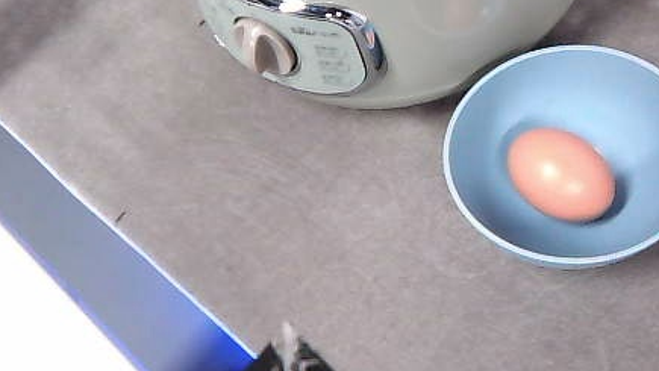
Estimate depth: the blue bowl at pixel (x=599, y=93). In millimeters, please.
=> 369 mm.
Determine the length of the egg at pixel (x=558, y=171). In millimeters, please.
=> 58 mm.
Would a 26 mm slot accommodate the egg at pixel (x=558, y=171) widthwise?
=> No.
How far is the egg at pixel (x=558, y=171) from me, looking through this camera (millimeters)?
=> 355 mm.
